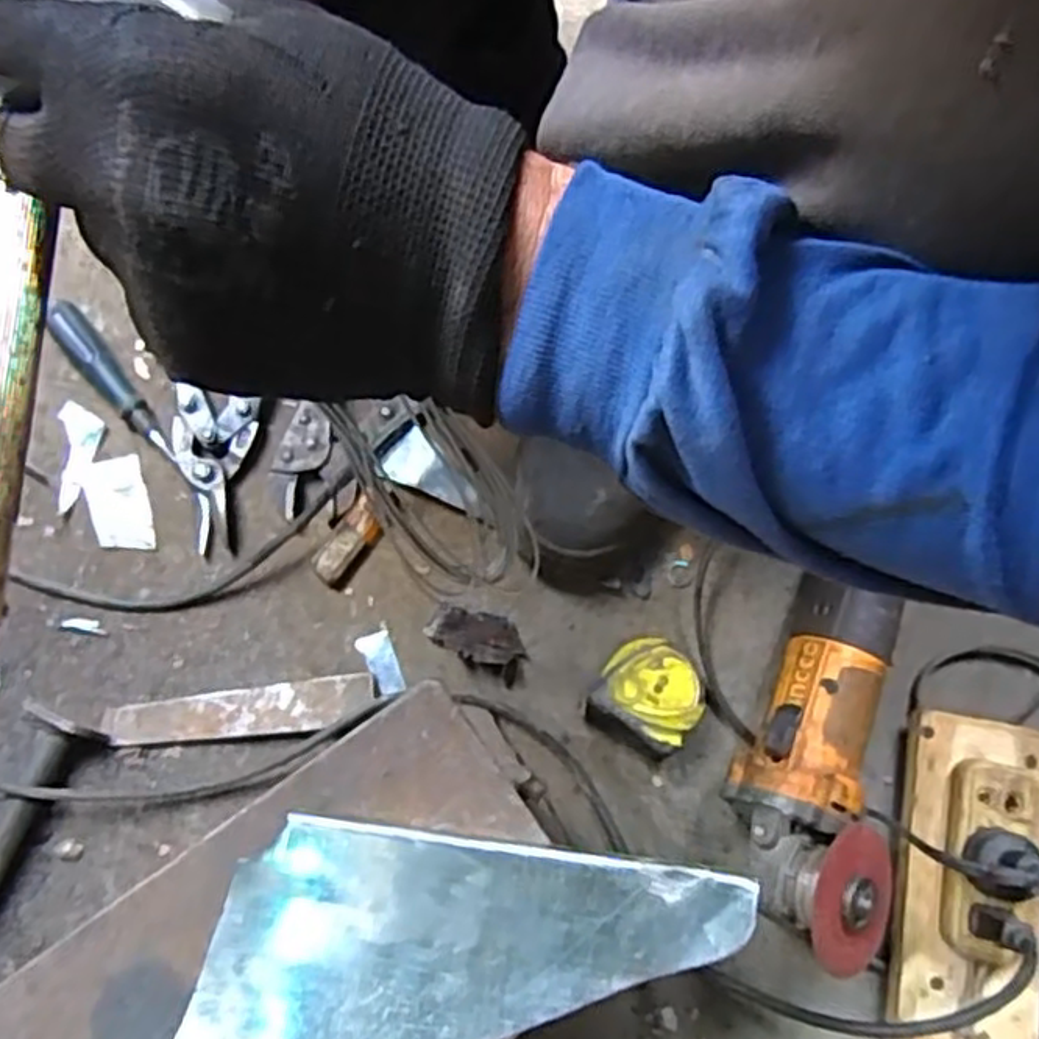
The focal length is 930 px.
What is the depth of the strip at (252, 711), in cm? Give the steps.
Endpoints: (104, 736), (373, 697)
Actual size ≈ 17.6 cm
Size in pixels = √((373 − 104)² + (736 − 697)²) = 272 px
Depth = focal length × actual size / size in pixels = 930 × 17.6 / 272 = 60.2 cm
